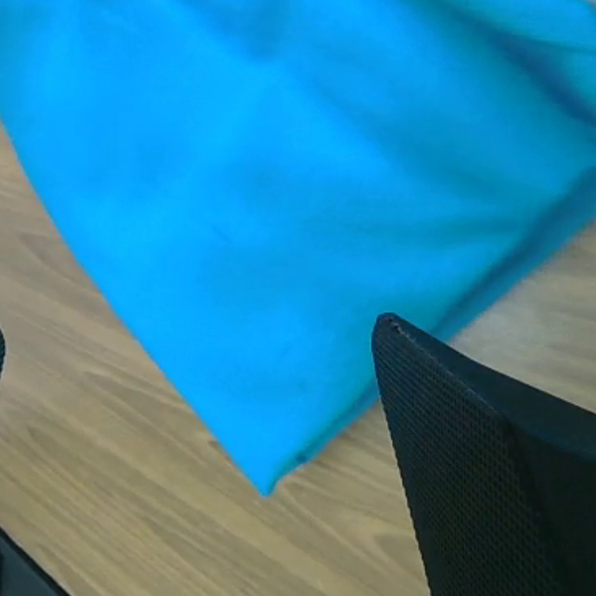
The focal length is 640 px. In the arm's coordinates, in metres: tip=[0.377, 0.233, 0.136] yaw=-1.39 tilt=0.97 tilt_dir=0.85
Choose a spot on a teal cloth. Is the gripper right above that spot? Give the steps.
Teal cloth: pixel (290, 126)
Where the gripper would land: (382, 264)
Offset right in the image ≈ -0.034 m
Offset up in the image ≈ 0.047 m
Image right, in the arm's axes = (cos(yaw), sin(yaw)) = (cos(-1.39), sin(-1.39)) = (0.180, -0.984)
Image up, in the arm's axes = (-sin(yaw), cos(yaw)) = (0.984, 0.180)
Move = offset right × image right + offset up × image up = -0.034 × (0.180, -0.984) + 0.047 × (0.984, 0.180) = (0.040, 0.042) m
New position = tip + move = (0.377, 0.233) + (0.040, 0.042) = (0.417, 0.275) m
Length of the move = √(0.040² + 0.042²) = 0.058 m
Lined up (within 0.02 m)? 0.058 ≥ 0.02, so no
